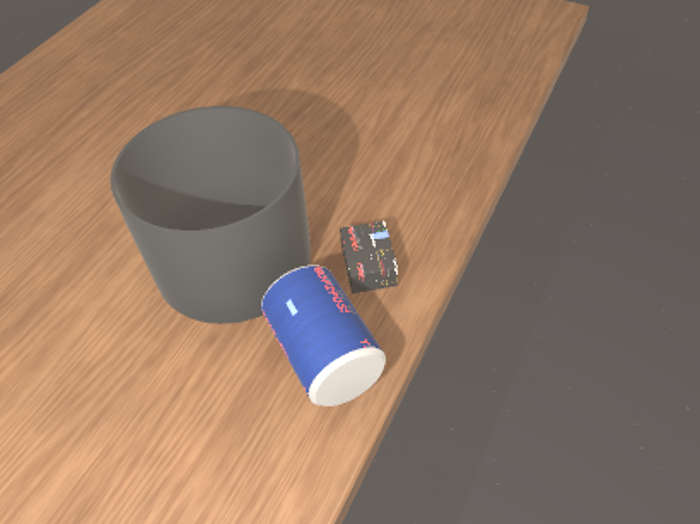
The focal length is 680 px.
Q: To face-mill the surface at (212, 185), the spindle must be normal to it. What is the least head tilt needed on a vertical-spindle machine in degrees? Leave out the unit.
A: 88
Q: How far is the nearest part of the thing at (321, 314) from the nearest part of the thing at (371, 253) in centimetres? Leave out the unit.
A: 1.8
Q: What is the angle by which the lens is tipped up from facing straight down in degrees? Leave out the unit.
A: 39
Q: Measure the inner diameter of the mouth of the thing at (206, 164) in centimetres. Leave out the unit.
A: 15.8
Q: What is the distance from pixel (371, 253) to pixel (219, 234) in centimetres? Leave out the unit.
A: 16.9
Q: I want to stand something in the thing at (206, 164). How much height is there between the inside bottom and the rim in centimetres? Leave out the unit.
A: 13.2
